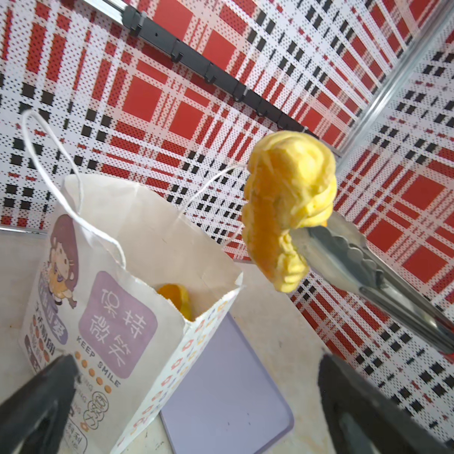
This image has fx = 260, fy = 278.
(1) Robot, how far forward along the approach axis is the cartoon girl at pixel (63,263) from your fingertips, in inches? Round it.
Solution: 6 inches
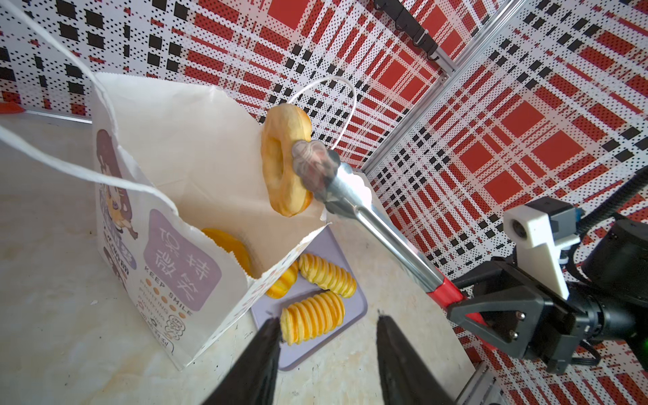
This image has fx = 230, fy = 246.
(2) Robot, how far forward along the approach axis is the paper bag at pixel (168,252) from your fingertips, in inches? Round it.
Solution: 4 inches
